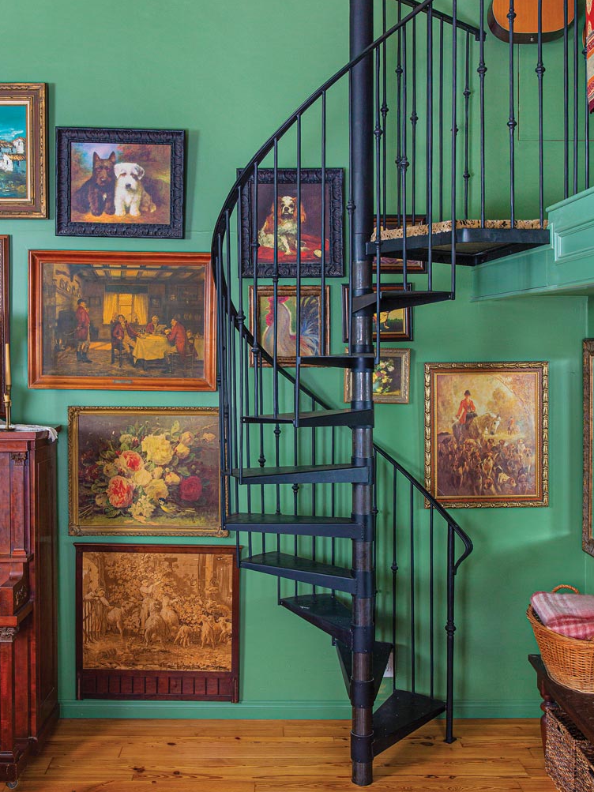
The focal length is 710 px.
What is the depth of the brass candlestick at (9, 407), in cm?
303.9
